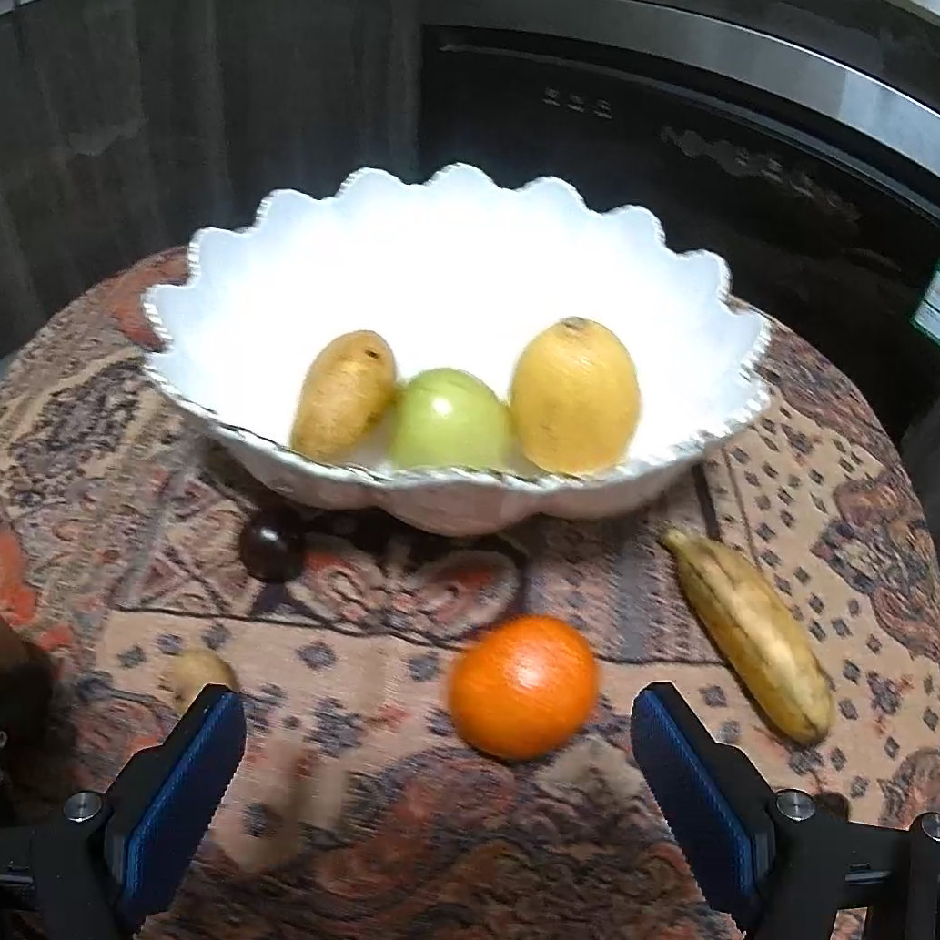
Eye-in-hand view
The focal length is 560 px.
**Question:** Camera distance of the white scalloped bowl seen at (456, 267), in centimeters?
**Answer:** Maybe 32.3 centimeters.

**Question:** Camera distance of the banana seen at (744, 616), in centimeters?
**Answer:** Maybe 17.6 centimeters.

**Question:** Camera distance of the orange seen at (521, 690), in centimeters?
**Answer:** Maybe 14.3 centimeters.

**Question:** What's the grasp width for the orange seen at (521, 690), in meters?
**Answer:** roughly 0.044 meters

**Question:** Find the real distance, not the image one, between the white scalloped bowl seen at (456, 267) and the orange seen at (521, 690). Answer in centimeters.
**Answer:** It comes to 27.5 centimeters.

